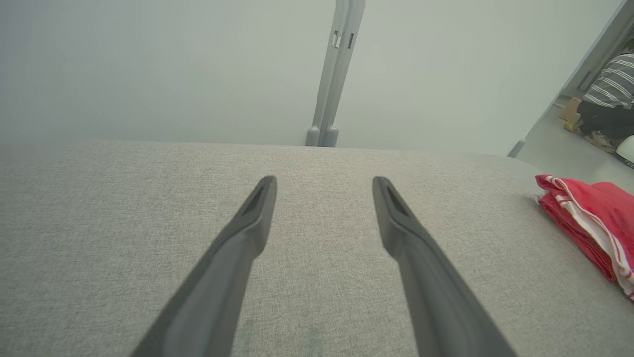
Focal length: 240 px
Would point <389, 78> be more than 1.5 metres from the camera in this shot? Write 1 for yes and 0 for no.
0

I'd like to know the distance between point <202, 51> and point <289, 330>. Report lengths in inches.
21.2 inches

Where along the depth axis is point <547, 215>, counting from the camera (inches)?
14.1 inches

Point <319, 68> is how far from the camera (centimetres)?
60.1 centimetres

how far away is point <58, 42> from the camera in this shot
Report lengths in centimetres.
41.0 centimetres

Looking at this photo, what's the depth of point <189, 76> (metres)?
0.524 metres

